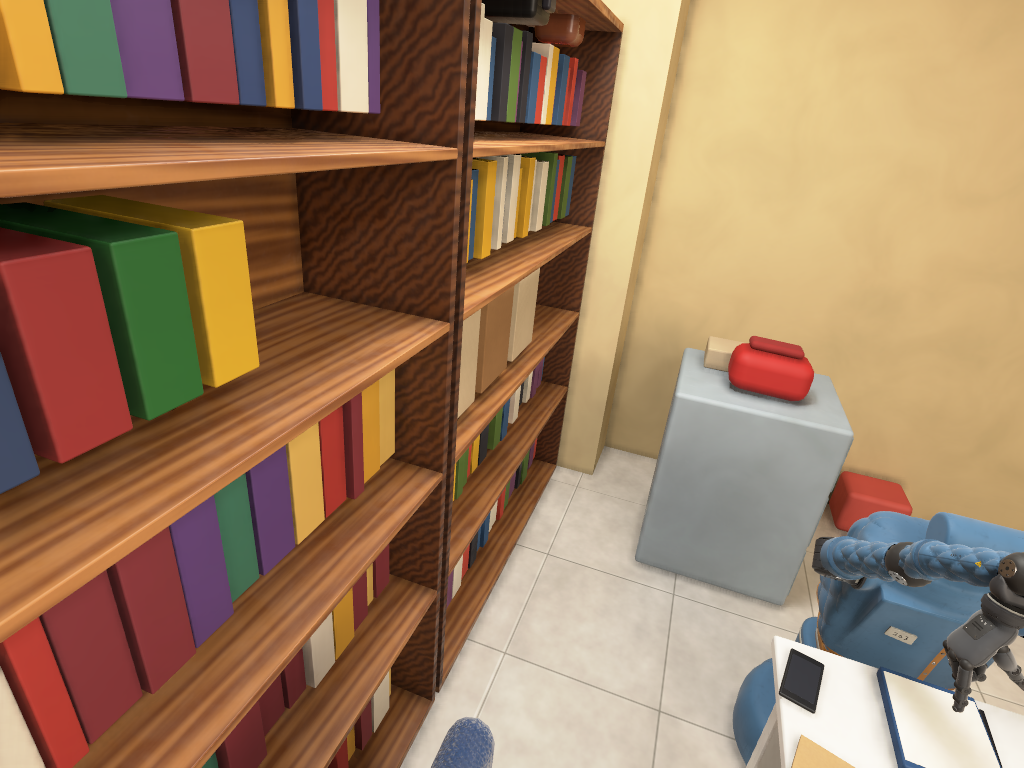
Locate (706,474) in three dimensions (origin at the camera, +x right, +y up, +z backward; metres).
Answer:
(0.860, -0.400, -2.475)

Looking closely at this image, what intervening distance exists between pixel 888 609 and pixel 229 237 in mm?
1721

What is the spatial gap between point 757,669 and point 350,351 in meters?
1.913

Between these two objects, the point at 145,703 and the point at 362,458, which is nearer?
the point at 145,703

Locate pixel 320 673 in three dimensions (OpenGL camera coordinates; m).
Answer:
(-0.478, -0.722, -1.395)

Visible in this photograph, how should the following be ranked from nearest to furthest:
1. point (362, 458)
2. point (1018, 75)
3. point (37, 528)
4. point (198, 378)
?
point (37, 528) < point (198, 378) < point (362, 458) < point (1018, 75)

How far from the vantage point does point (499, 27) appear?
1.565 metres

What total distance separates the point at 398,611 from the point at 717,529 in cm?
155.2

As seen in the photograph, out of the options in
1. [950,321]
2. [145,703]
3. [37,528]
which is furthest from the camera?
[950,321]

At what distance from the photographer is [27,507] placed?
2.207 ft

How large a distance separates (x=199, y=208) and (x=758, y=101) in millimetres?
2654

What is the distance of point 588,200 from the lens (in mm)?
2778

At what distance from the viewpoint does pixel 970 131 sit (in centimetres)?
252.1

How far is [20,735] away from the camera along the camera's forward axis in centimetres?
71.1

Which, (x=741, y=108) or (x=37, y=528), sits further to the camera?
(x=741, y=108)

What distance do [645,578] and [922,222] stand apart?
7.161ft

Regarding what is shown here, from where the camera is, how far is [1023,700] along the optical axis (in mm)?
2279

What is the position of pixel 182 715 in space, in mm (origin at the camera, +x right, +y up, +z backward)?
(-537, -540, -911)

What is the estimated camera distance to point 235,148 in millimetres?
773

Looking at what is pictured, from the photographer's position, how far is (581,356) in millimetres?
3164

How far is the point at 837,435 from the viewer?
222.1 cm

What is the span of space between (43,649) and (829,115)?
3302mm

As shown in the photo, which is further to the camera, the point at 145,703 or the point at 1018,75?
the point at 1018,75
